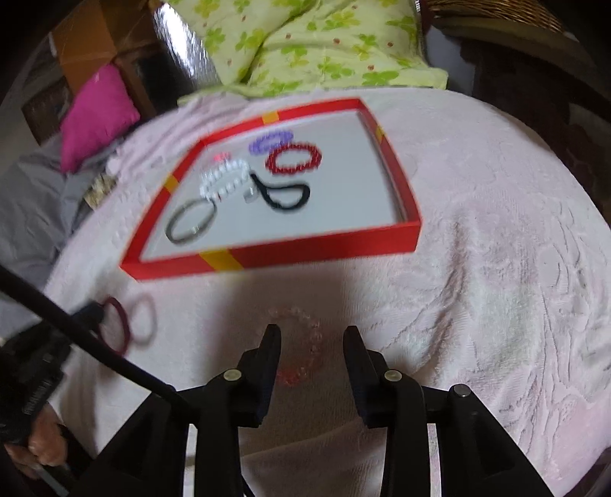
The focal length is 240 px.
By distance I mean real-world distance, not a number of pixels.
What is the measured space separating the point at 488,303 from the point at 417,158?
0.170 meters

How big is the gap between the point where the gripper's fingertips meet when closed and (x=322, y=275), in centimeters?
4.5

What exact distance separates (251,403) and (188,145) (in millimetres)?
569

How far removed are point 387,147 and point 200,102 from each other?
19.74 inches

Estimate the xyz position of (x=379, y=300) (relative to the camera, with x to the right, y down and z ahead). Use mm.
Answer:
(43, 19, 140)

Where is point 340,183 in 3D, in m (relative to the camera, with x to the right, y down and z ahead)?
(0.028, -0.078, 0.202)

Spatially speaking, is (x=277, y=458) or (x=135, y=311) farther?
(x=135, y=311)

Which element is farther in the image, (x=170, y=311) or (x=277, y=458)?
(x=170, y=311)

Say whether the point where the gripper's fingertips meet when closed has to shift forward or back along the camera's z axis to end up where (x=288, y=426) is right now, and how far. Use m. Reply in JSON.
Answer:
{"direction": "back", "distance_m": 0.019}

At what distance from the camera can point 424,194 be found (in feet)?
0.607

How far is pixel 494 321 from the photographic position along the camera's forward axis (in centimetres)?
11.4

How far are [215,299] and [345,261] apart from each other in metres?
0.100

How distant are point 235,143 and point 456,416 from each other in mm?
385

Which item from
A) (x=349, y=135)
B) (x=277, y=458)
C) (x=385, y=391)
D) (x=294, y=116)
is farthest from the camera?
(x=294, y=116)

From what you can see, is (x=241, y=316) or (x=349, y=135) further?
(x=349, y=135)

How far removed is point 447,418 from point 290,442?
86 millimetres

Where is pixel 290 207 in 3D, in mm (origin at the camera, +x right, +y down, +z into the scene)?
(-17, -52, 192)

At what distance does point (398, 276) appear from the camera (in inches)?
5.77

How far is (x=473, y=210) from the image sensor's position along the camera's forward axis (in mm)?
167

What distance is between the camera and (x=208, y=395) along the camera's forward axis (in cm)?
6.6

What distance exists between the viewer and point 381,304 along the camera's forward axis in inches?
5.46

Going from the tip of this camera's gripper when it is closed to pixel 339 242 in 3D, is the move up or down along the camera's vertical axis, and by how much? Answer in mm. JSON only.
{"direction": "up", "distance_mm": 54}

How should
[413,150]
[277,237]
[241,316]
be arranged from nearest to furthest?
[241,316] < [277,237] < [413,150]

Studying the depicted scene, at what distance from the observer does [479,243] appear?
148 mm

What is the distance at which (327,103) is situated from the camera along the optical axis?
28.1cm

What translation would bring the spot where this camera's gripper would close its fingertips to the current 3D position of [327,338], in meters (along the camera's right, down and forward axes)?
(0.010, 0.004, 0.005)

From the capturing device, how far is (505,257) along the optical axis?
13.7 cm
